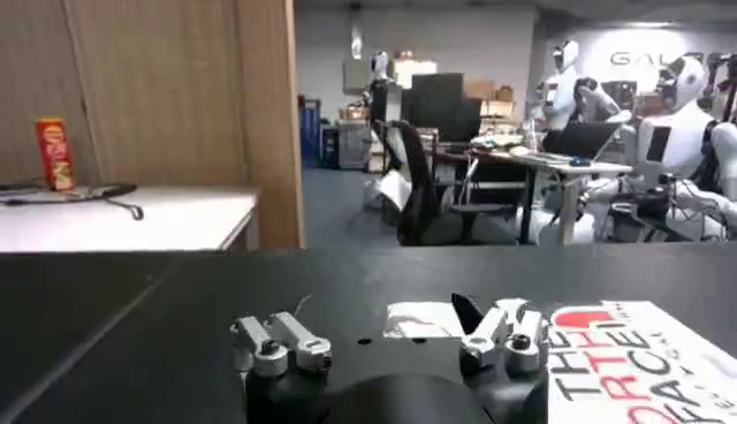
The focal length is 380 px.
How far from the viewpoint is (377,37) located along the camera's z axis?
6.473m

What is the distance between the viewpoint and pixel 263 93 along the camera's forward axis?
117.4cm

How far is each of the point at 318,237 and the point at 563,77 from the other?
232.4cm

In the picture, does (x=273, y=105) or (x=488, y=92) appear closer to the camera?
(x=273, y=105)

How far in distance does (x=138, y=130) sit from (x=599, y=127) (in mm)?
2020

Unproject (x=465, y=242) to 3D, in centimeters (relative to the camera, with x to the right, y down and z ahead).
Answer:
(43.5, 13.2, 165.3)

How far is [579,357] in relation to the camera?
14.86 inches

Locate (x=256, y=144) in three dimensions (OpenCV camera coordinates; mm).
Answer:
(-375, -231, 1299)

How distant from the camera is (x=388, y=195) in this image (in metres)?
3.602

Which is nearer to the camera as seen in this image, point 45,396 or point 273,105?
point 45,396

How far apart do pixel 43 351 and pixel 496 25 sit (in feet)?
23.830

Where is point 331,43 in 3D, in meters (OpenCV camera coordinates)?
(-0.600, -2.915, 6.547)

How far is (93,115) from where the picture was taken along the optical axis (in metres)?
1.267

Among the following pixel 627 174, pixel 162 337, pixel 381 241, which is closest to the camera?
pixel 162 337

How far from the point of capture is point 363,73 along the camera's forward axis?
6.616m

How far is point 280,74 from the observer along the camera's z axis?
3.398 ft

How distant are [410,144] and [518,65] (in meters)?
5.743

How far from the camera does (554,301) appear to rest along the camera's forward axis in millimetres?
489

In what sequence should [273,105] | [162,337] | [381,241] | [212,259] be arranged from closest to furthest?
[162,337]
[212,259]
[273,105]
[381,241]

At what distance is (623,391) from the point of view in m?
0.334

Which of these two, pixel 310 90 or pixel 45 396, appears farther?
pixel 310 90

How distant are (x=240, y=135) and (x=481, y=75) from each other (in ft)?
19.824

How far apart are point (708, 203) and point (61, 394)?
78.69 inches
